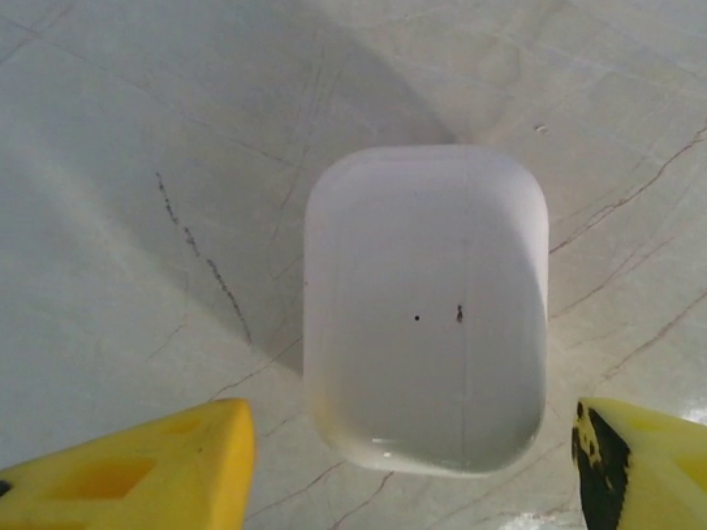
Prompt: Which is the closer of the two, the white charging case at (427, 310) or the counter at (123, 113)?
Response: The white charging case

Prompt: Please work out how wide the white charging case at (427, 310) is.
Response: 1.5 in

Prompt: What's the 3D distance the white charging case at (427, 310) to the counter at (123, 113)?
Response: 3.3 in

